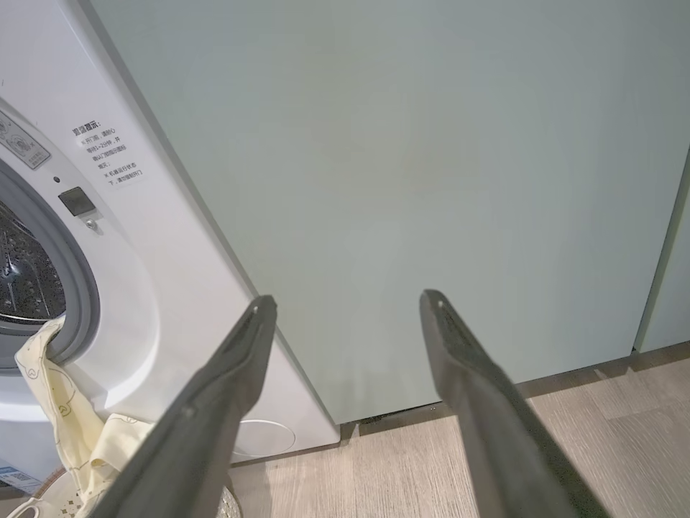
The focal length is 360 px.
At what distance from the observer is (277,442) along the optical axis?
527 mm

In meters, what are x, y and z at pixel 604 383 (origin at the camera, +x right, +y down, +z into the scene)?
(0.399, 0.191, 0.523)

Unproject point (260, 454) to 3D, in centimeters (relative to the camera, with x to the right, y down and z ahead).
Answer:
(-13.1, 30.5, 54.5)

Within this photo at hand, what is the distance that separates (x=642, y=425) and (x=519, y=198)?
414 mm

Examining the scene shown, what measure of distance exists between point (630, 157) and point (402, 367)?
318 mm

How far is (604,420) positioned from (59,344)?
2.375 feet

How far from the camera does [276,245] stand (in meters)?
0.321

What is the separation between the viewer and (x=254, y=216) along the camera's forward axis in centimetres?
30.2

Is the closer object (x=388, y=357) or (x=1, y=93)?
(x=1, y=93)

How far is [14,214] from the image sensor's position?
329mm

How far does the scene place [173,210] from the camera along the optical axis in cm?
29.5

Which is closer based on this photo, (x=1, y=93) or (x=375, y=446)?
(x=1, y=93)

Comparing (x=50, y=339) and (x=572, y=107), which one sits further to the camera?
(x=50, y=339)

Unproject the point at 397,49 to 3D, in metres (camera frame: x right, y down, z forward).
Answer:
(0.036, -0.142, 0.235)

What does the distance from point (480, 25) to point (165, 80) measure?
0.216m

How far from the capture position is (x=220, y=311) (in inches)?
14.32

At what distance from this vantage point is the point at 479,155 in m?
0.283

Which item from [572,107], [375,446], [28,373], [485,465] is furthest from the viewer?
[375,446]

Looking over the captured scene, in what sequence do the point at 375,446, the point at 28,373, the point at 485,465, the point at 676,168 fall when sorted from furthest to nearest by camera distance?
1. the point at 375,446
2. the point at 28,373
3. the point at 676,168
4. the point at 485,465

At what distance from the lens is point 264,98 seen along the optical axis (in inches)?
9.77

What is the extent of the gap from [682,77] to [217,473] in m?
0.386

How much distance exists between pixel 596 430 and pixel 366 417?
1.061 ft

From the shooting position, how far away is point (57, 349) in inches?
16.33
